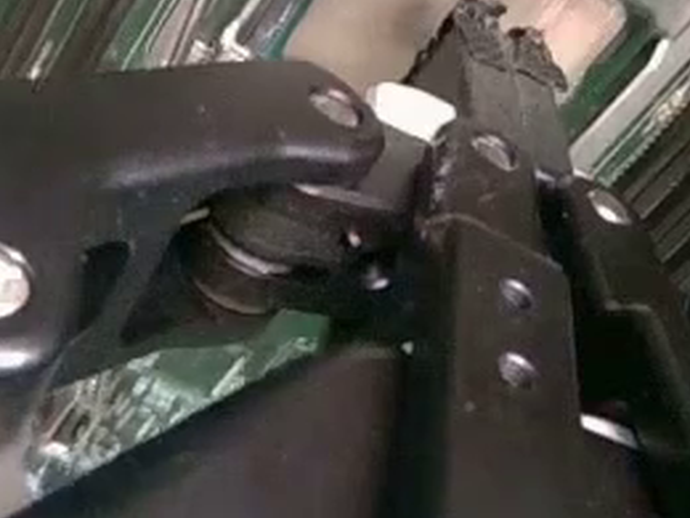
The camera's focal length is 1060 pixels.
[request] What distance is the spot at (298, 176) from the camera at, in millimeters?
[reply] The depth is 105 mm.
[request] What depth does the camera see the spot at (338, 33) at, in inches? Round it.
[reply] That's 6 in.
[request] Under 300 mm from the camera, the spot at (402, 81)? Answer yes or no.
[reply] Yes.
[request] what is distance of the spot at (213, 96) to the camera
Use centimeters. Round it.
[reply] 10 cm or so.
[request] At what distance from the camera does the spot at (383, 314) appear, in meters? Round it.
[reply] 0.10 m or so.
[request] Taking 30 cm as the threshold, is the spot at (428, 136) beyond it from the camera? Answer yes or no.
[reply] No.
